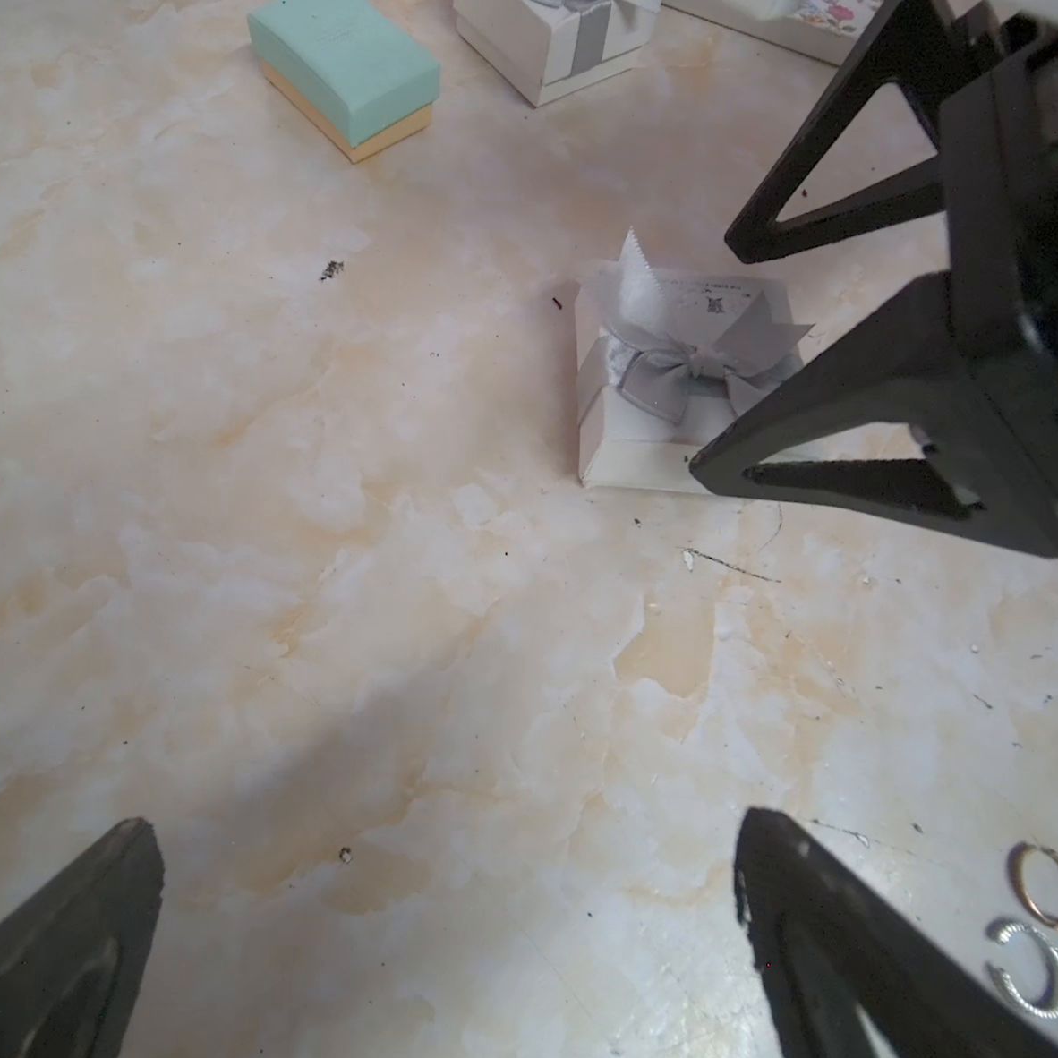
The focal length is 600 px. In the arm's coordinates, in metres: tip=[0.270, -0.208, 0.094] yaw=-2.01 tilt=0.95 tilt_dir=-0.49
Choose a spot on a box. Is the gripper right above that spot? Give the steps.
Box: pixel (552, 50)
Where the gripper would land: (423, 850)
Error right in the image ~ 0.057 m
Error up in the image ~ 0.320 m
Image right, in the arm's axes = (cos(yaw), sin(yaw)) = (cos(-2.01), sin(-2.01)) = (-0.425, -0.905)
Image up, in the arm's axes = (-sin(yaw), cos(yaw)) = (0.905, -0.425)
Move = error right * image right + error up * image up = 0.057 * (-0.425, -0.905) + 0.320 * (0.905, -0.425) = (0.265, -0.188) m
Target = tip + move = (0.270, -0.208) + (0.265, -0.188) = (0.535, -0.396) m
Length of the move = sqrt(0.265**2 + (-0.188)**2) = 0.325 m
Lined up (within 0.02 m)? 0.325 >= 0.02, so no
